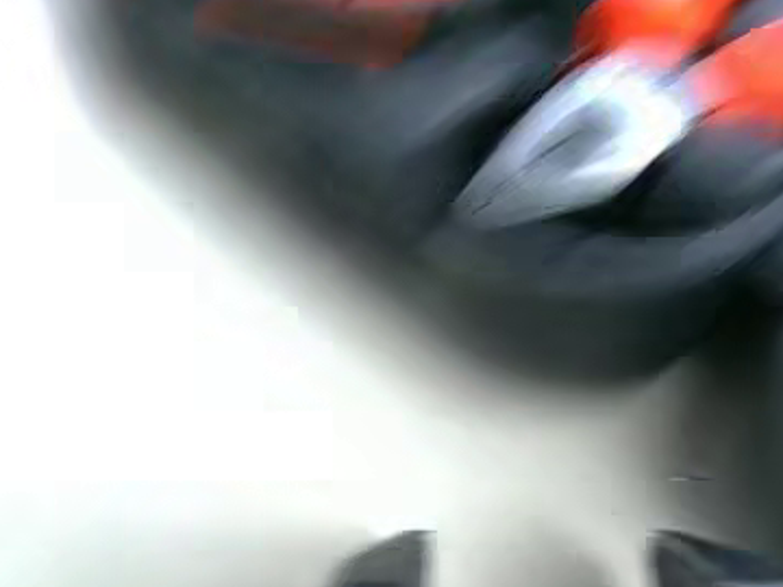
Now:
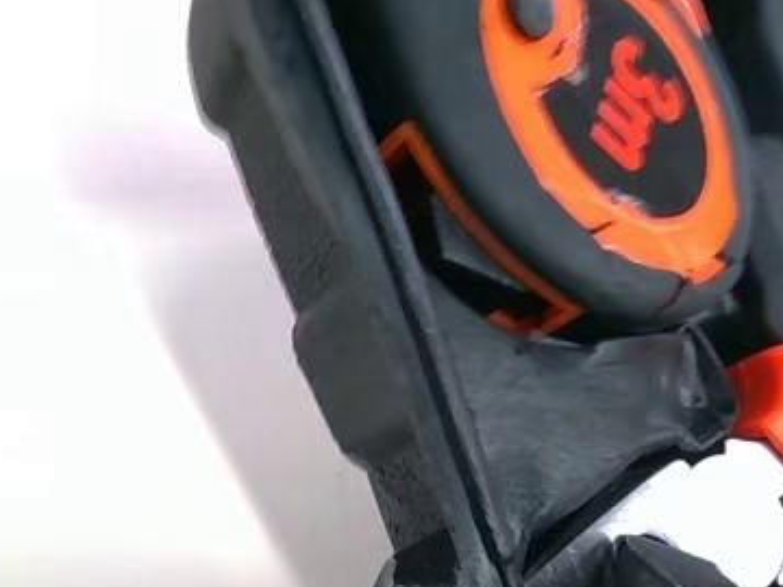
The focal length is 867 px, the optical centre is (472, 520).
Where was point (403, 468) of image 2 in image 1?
moved
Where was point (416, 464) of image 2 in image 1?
moved
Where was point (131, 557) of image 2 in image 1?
[93, 144]
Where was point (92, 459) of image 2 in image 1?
[37, 81]
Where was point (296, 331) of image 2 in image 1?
out of view
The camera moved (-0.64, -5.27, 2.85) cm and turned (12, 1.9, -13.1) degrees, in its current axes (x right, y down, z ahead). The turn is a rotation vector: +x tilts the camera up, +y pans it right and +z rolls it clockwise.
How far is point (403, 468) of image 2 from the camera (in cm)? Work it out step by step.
Match in image 1: it moved, so can't triangulate
Depth ~ 9.0 cm
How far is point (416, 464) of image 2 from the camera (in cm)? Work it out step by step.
Match in image 1: it moved, so can't triangulate
Depth ~ 8.7 cm
